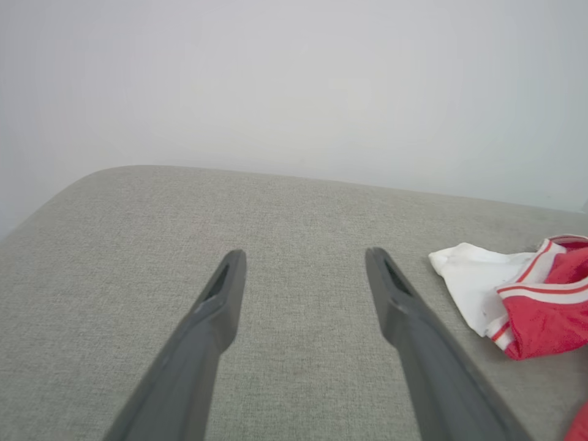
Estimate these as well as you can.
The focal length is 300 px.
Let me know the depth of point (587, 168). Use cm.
59.3
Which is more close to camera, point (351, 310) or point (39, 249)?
point (351, 310)
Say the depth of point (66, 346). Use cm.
21.3
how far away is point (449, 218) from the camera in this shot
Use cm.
36.9
